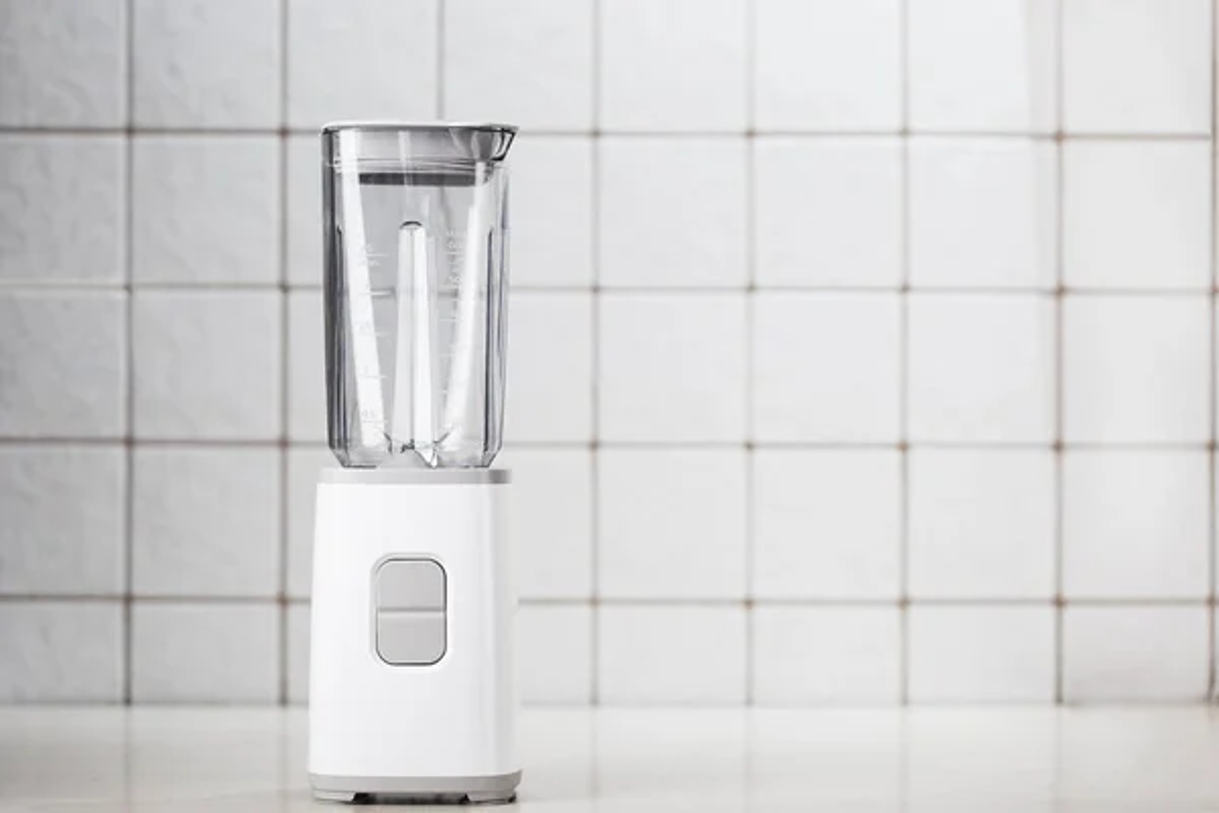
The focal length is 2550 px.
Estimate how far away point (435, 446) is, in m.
1.338
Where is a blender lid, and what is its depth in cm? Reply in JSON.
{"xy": [423, 141], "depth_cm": 132.6}
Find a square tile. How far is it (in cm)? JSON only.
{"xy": [825, 366], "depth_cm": 168.8}
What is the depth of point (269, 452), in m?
1.682
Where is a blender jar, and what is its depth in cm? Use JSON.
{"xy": [415, 291], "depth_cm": 133.4}
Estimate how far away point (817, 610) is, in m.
1.686
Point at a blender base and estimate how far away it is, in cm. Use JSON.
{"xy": [411, 637], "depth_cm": 129.4}
